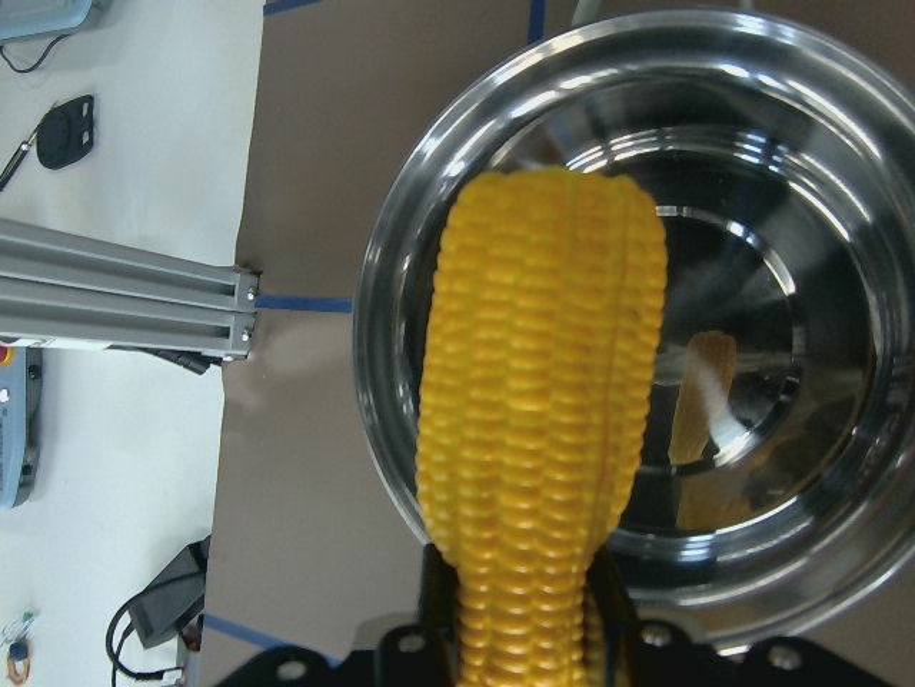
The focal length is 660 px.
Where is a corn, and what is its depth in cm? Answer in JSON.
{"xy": [552, 415], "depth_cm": 12.5}
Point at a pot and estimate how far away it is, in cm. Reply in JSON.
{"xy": [799, 186], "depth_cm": 28.4}
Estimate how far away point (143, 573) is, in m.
0.651
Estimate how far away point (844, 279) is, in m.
0.283
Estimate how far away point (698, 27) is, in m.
0.248
